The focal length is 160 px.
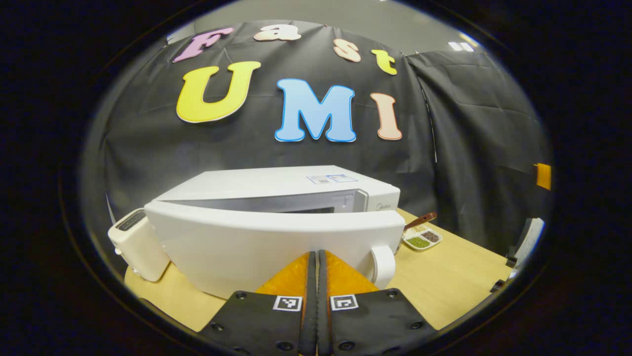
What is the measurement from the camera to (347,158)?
666 mm

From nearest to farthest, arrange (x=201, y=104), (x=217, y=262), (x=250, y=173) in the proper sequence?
(x=217, y=262) < (x=250, y=173) < (x=201, y=104)

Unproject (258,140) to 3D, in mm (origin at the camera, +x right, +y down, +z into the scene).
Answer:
(-211, -168, 537)

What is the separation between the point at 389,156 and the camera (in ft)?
2.409

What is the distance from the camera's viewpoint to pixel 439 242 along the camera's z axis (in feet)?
1.369

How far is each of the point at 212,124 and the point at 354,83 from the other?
2.233 feet

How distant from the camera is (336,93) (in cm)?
60.9

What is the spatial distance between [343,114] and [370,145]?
8.05 inches

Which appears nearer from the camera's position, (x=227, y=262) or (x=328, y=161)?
(x=227, y=262)

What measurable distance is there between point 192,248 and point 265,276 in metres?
0.096

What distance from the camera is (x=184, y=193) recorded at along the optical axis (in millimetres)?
199

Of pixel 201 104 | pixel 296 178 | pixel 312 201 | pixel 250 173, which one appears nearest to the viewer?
pixel 312 201

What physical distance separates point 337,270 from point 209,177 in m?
0.362

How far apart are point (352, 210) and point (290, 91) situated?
1.870 ft

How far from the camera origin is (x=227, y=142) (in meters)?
0.493

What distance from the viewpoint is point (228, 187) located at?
0.251 meters

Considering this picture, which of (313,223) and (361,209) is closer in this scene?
(313,223)

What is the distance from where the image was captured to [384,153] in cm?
72.5

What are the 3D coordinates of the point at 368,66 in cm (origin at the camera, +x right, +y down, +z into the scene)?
(30.9, -75.5, 65.8)

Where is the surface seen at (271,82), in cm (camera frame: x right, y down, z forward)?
(-18.1, -45.2, 51.1)

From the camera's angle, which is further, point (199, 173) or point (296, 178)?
point (199, 173)

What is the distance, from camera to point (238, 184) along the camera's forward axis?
10.59 inches

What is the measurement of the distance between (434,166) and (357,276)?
1.107 meters
